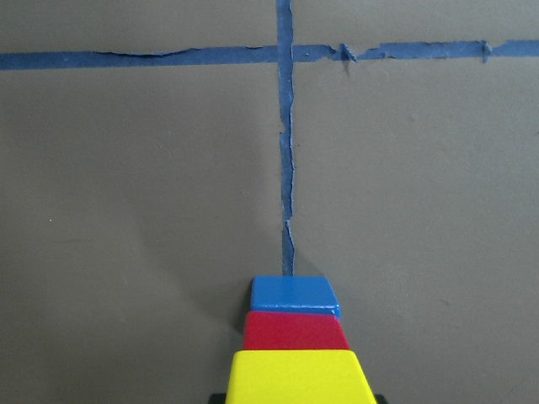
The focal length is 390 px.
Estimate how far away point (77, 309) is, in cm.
26.5
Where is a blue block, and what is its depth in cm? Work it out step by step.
Position in the image: (293, 295)
Edges: (252, 290), (336, 299)
Apparent size = √((336 - 252)² + (299 - 290)²) = 84 px
Actual size ≈ 5.0 cm
Distance = focal length · actual size / apparent size = 390 · 5.0 / 84 = 23.2 cm
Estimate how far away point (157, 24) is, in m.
0.24
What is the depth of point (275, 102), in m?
0.25
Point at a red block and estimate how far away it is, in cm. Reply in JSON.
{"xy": [296, 330], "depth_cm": 19.4}
